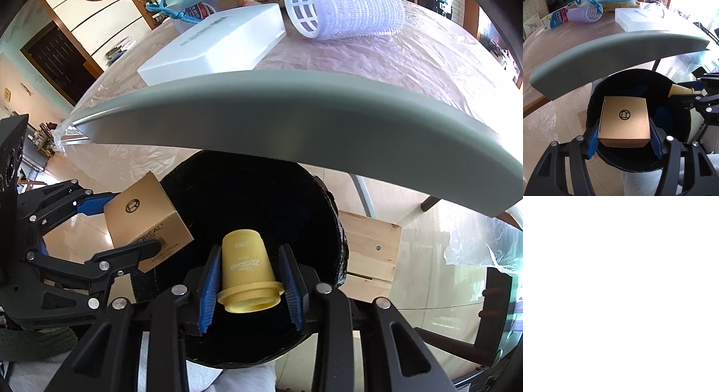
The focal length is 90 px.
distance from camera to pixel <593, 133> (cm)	8.4
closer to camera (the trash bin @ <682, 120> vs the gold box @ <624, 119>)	gold box
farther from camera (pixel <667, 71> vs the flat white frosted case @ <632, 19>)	pixel <667, 71>
